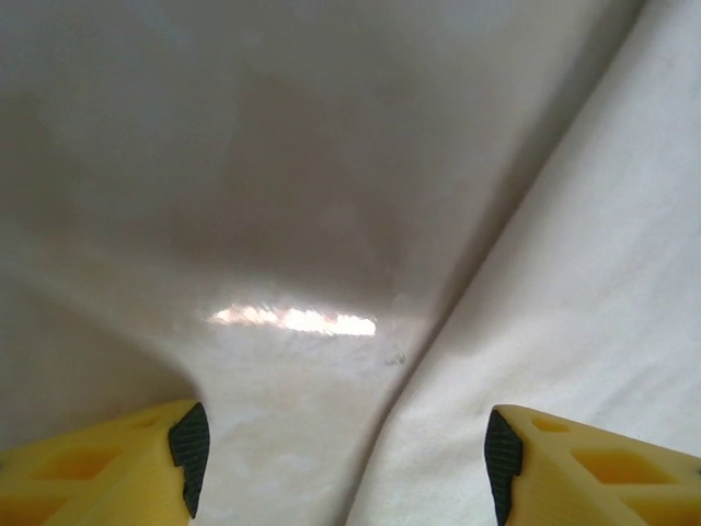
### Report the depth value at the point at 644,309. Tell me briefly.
0.147 meters or so.

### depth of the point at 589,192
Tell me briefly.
0.111 meters from the camera.

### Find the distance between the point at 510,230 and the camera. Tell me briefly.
It's about 0.107 meters away.

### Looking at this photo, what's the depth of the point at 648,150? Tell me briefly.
It's about 0.113 meters away.

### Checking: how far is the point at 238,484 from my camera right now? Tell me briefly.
It's 0.109 meters away.

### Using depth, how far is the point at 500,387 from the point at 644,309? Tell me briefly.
I'd say 0.061 meters.

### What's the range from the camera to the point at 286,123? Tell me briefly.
0.075 meters from the camera.

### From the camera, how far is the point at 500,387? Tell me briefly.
Depth: 0.134 meters.

